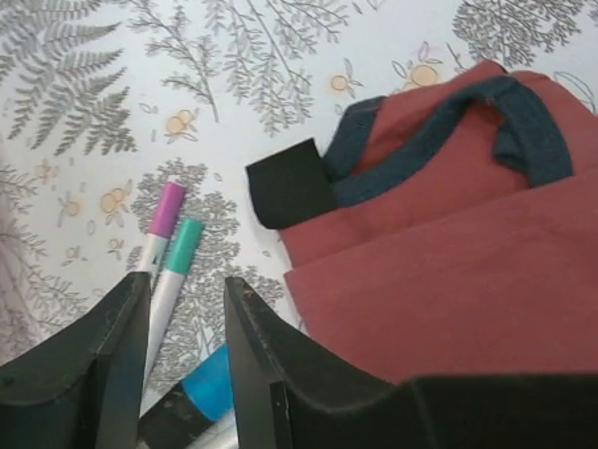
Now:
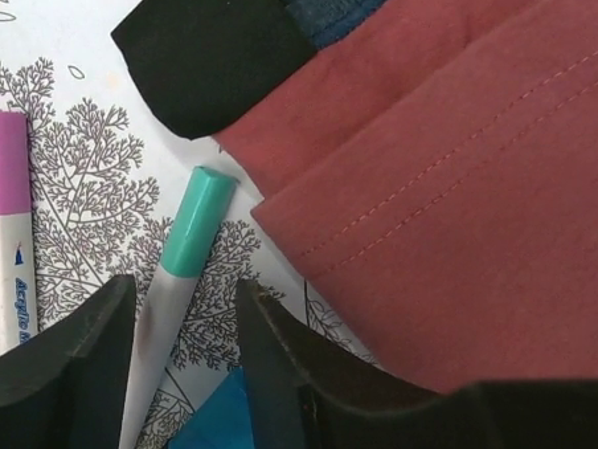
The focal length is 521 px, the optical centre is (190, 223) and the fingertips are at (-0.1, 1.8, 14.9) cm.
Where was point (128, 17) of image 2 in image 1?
[256, 163]
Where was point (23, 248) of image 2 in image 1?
[158, 256]
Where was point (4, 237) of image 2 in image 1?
[152, 247]
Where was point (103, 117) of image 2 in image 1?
[223, 204]
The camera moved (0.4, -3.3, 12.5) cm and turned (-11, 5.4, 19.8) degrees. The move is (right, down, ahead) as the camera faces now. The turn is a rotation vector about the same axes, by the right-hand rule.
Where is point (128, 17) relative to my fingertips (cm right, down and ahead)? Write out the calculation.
Same point in image 1: (256, 163)
Lens distortion: small
Without the rotation = (256, 163) rotated by (11, -5.4, -19.8) degrees = (166, 49)
Disparity in x = 166 - 128 = 38 px
Pixels from centre = 166 - 190 = -24 px
Depth = (focal length * move right - pixels from centre * move ahead) / disparity = (521 * 0.4 - (-24) * 12.5) / 38 = (208.4 - (-300)) / 38 = 508.4 / 38 = 13.4 cm
Right of the camera = (x - centre x) * depth / focal length = (128 - 190) * 13.4 / 521 = -1.6 cm
Down from the camera = (y - centre y) * depth / focal length = (17 - 223) * 13.4 / 521 = -5.3 cm
From the fingertips = (right, down, depth) - fingertips = (-1.6, -5.3, 13.4) - (-0.1, 1.8, 14.9) = (-1.5, -7.1, -1.5) cm
Is that point where the fingertips would close? no
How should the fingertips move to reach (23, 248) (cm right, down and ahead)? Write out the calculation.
Same point in image 1: (158, 256)
Lens distortion: small
Without the rotation = (158, 256) rotated by (11, -5.4, -19.8) degrees = (105, 175)
Disparity in x = 105 - 23 = 82 px
Pixels from centre = 105 - 190 = -85 px
Depth = (focal length * move right - pixels from centre * move ahead) / disparity = (521 * 0.4 - (-85) * 12.5) / 82 = (208.4 - (-1062.5)) / 82 = 1270.9 / 82 = 15.5 cm
Right of the camera = (x - centre x) * depth / focal length = (23 - 190) * 15.5 / 521 = -5.0 cm
Down from the camera = (y - centre y) * depth / focal length = (248 - 223) * 15.5 / 521 = 0.7 cm
From the fingertips = (right, down, depth) - fingertips = (-5.0, 0.7, 15.5) - (-0.1, 1.8, 14.9) = (-4.9, -1.1, 0.6) cm
Is that point where the fingertips would close? maybe
